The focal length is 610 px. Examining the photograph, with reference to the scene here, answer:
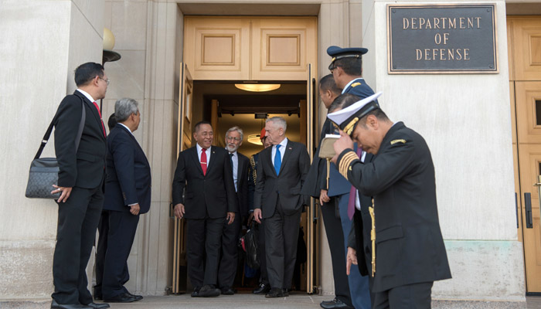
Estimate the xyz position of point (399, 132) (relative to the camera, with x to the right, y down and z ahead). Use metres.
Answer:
(0.64, -0.11, 3.00)

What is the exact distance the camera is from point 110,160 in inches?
241

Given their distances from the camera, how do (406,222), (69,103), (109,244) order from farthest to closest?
(109,244), (69,103), (406,222)

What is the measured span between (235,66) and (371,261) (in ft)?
16.3

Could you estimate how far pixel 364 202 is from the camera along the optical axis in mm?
3584

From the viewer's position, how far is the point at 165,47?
7.54 metres

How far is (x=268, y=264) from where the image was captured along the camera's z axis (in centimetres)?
676

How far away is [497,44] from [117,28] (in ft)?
14.8

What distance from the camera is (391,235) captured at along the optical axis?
2.92 m

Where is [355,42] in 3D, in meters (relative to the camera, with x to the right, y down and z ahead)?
(1.05, -1.38, 7.44)

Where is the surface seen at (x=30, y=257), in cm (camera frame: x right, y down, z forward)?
(-193, 83, 488)

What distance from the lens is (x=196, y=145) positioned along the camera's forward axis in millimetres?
7395

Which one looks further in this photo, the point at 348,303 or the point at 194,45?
the point at 194,45

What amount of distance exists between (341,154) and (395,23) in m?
2.61

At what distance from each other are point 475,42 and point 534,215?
8.96ft

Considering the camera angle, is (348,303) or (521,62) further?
(521,62)

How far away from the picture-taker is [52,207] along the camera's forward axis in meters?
5.01

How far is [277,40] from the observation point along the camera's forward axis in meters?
7.98

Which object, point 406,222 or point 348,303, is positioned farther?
point 348,303

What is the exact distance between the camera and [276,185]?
271 inches

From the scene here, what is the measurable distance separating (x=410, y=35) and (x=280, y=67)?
2.89 meters

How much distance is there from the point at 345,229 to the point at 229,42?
410cm

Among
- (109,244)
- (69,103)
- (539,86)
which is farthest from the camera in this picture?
(539,86)
